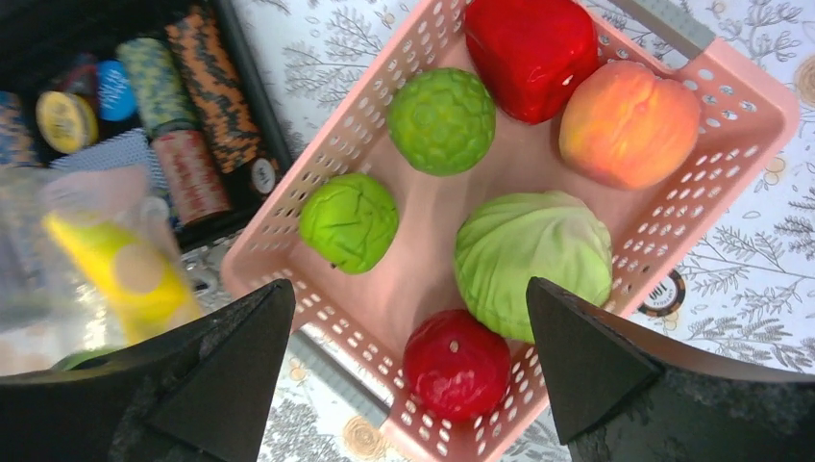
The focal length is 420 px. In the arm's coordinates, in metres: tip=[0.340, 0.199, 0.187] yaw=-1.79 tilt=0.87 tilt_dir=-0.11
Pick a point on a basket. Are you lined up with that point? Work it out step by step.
Basket: pixel (366, 308)
Where the gripper would land if lowered straight down: (442, 255)
Gap right in the picture ≈ -0.062 m
Gap up in the picture ≈ -0.044 m
Picture right, in the arm's axes = (cos(yaw), sin(yaw)) = (cos(-1.79), sin(-1.79)) = (-0.217, -0.976)
Picture up, in the arm's axes = (-sin(yaw), cos(yaw)) = (0.976, -0.217)
Move = gap right × picture right + gap up × picture up = -0.062 × (-0.217, -0.976) + (-0.044) × (0.976, -0.217) = (-0.029, 0.070) m
New position = tip + move = (0.340, 0.199) + (-0.029, 0.070) = (0.311, 0.269) m
Distance to move = √((-0.029)² + 0.070²) = 0.076 m
Lined up (within 0.02 m)? 0.076 ≥ 0.02, so no
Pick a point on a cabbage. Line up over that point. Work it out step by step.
Cabbage: pixel (533, 235)
Where the gripper would land if lowered straight down: (442, 255)
Gap right in the picture ≈ 0.058 m
Gap up in the picture ≈ 0.017 m
Picture right, in the arm's axes = (cos(yaw), sin(yaw)) = (cos(-1.79), sin(-1.79)) = (-0.217, -0.976)
Picture up, in the arm's axes = (-sin(yaw), cos(yaw)) = (0.976, -0.217)
Move = gap right × picture right + gap up × picture up = 0.058 × (-0.217, -0.976) + 0.017 × (0.976, -0.217) = (0.004, -0.060) m
New position = tip + move = (0.340, 0.199) + (0.004, -0.060) = (0.344, 0.139) m
Distance to move = √(0.004² + (-0.060)²) = 0.060 m
Lined up before moving (within 0.02 m)? 0.060 ≥ 0.02, so no
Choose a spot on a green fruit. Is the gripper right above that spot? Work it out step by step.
Green fruit: pixel (442, 106)
Where the gripper would land if lowered straight down: (442, 255)
Gap right in the picture ≈ 0.005 m
Gap up in the picture ≈ 0.095 m
Picture right, in the arm's axes = (cos(yaw), sin(yaw)) = (cos(-1.79), sin(-1.79)) = (-0.217, -0.976)
Picture up, in the arm's axes = (-sin(yaw), cos(yaw)) = (0.976, -0.217)
Move = gap right × picture right + gap up × picture up = 0.005 × (-0.217, -0.976) + 0.095 × (0.976, -0.217) = (0.092, -0.025) m
New position = tip + move = (0.340, 0.199) + (0.092, -0.025) = (0.432, 0.174) m
Distance to move = √(0.092² + (-0.025)²) = 0.095 m
Lined up (within 0.02 m)? 0.095 ≥ 0.02, so no
